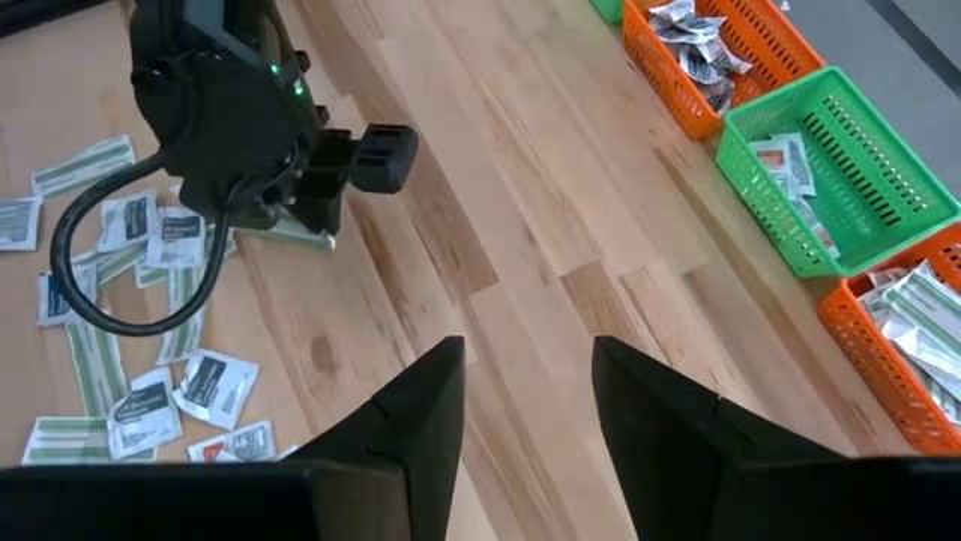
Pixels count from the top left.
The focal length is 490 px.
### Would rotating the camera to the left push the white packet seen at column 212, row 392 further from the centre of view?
no

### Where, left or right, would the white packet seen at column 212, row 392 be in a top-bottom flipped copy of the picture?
left

